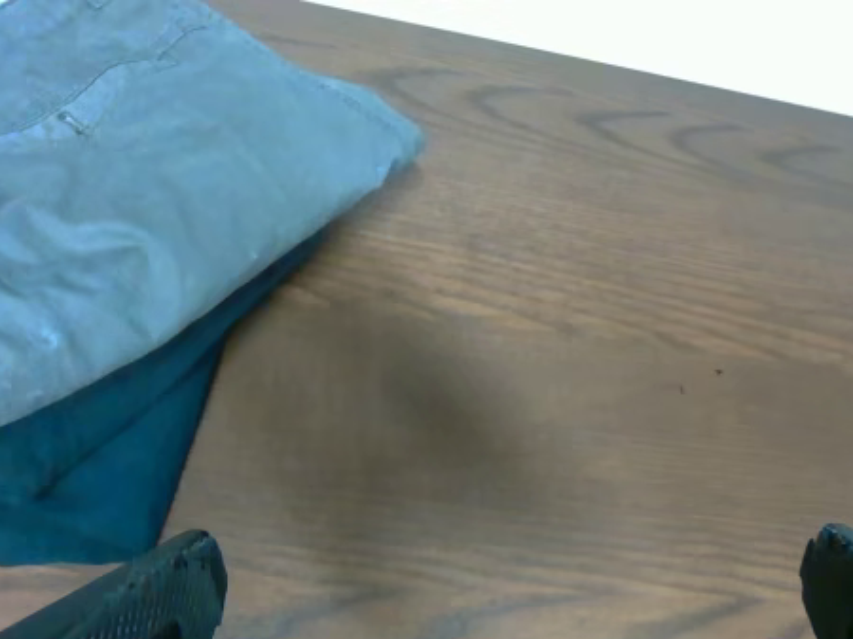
Operator: Along the approach vector, what's the offset from the TCP to the grey cloth at column 135, row 154? Round it. Spell it out.
Robot: Twenty-five centimetres.
Operator: Check the wrist cam and decide if the hand goes up or down to aim at the grey cloth at column 135, row 154.
Robot: Up.
Operator: What's the lateral misalignment of the grey cloth at column 135, row 154 relative to the jaws? Round it. Spell it out.
Robot: Nineteen centimetres left.
